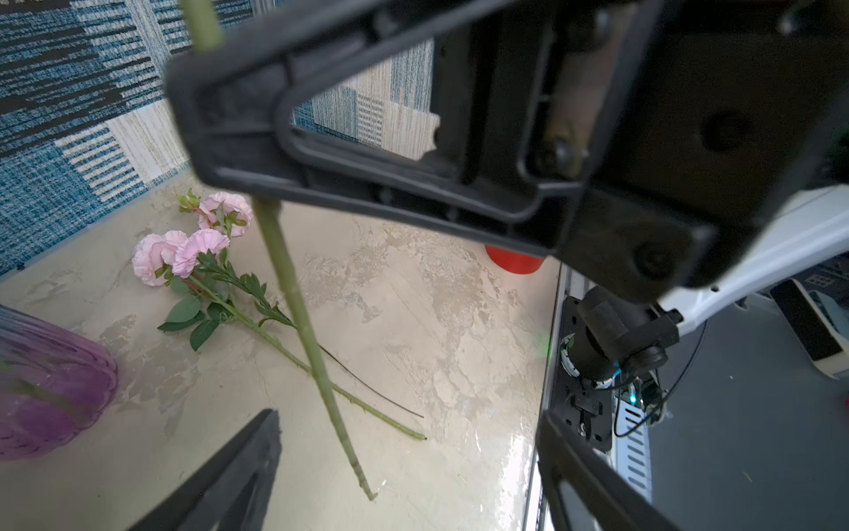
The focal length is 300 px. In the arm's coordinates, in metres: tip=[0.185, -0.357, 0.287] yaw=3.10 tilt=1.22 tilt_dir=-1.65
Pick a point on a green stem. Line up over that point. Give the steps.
Green stem: at (234, 310)
Spot straight below the gripper: (384, 513)
Error right in the image ~ -0.212 m
Error up in the image ~ 0.195 m
Image right, in the arm's axes = (cos(yaw), sin(yaw)) = (cos(3.10), sin(3.10)) = (-0.999, 0.042)
Image up, in the arm's axes = (-sin(yaw), cos(yaw)) = (-0.042, -0.999)
Move = error right * image right + error up * image up = -0.212 * (-0.999, 0.042) + 0.195 * (-0.042, -0.999) = (0.204, -0.204) m
New position = tip + move = (0.185, -0.357) + (0.204, -0.204) = (0.389, -0.561) m
Length of the move = sqrt(0.204**2 + (-0.204)**2) = 0.288 m
Lined up before moving (within 0.02 m)? 0.288 >= 0.02, so no
